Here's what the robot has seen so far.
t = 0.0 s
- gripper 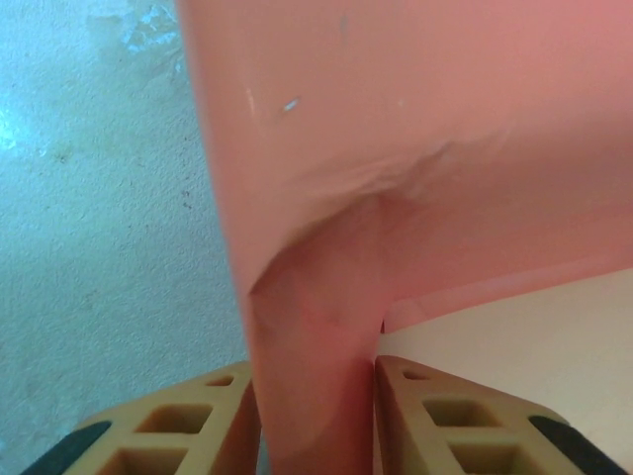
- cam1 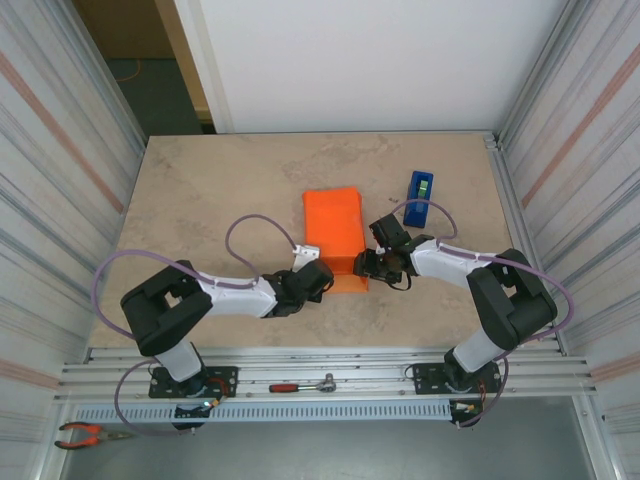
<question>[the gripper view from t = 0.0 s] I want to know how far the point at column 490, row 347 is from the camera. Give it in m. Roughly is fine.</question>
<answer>0.11</answer>
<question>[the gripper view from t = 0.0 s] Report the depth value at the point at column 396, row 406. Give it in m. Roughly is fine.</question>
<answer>0.07</answer>
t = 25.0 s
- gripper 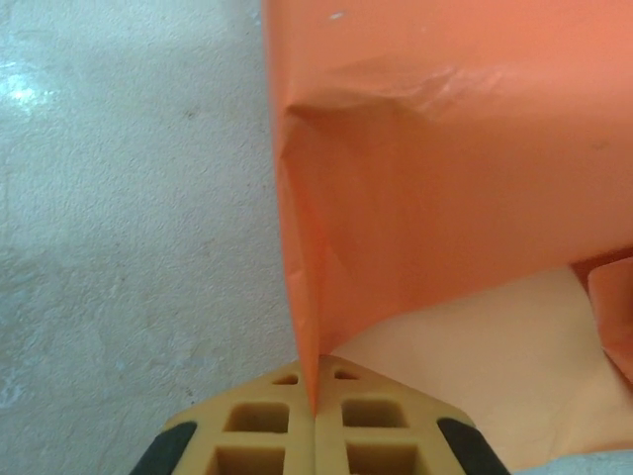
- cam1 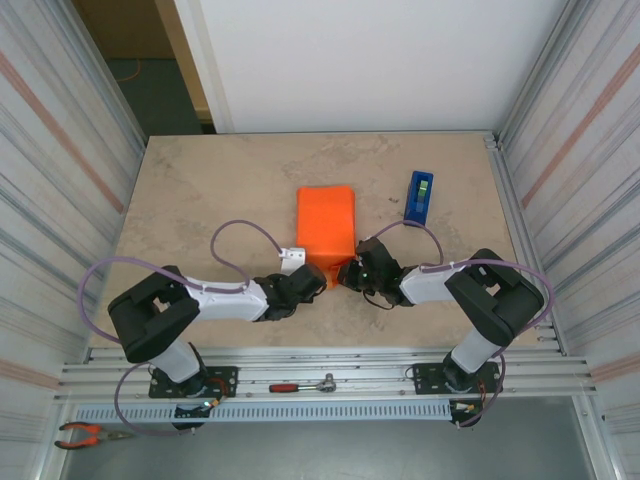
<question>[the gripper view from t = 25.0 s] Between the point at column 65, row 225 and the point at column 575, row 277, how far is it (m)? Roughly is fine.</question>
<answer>0.16</answer>
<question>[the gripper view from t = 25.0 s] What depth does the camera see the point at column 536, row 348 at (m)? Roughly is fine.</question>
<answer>0.11</answer>
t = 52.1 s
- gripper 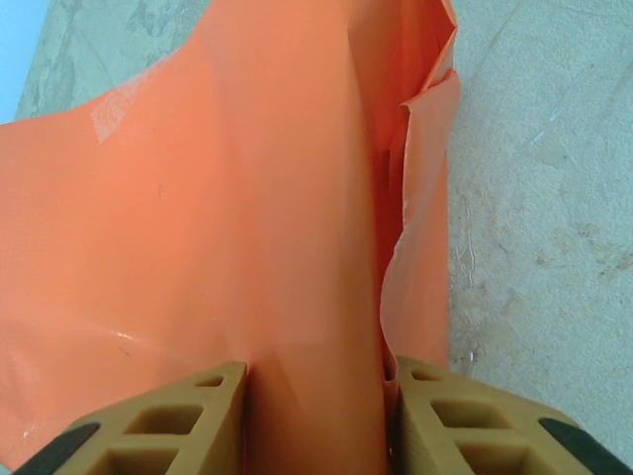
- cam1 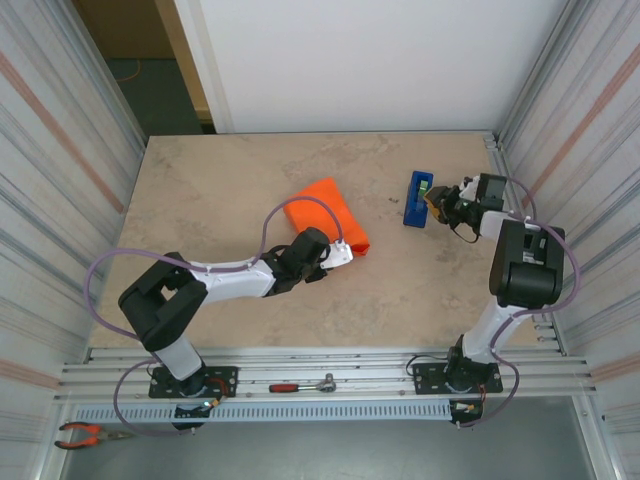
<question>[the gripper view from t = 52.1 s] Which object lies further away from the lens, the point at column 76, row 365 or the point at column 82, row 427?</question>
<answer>point at column 76, row 365</answer>
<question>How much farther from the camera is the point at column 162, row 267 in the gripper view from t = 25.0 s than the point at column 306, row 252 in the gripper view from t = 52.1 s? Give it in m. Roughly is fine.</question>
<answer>0.04</answer>
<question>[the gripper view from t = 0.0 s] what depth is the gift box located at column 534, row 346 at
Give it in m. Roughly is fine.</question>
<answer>0.11</answer>
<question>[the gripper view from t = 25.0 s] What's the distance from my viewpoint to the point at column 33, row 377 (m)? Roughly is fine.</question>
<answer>0.11</answer>
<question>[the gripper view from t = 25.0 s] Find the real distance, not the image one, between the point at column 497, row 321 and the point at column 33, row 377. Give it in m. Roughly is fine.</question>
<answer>0.13</answer>
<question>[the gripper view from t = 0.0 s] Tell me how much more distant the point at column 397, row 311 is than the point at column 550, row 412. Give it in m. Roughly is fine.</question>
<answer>0.05</answer>
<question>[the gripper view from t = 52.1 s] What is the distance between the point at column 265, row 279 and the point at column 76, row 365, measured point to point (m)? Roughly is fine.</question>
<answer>0.09</answer>
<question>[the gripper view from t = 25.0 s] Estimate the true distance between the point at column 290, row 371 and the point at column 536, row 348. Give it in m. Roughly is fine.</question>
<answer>0.08</answer>
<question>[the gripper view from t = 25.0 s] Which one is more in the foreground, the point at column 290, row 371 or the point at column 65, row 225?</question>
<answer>point at column 290, row 371</answer>
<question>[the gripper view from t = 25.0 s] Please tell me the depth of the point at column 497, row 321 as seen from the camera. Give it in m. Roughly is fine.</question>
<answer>0.12</answer>
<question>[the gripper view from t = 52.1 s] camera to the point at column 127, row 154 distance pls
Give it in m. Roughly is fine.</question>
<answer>0.14</answer>
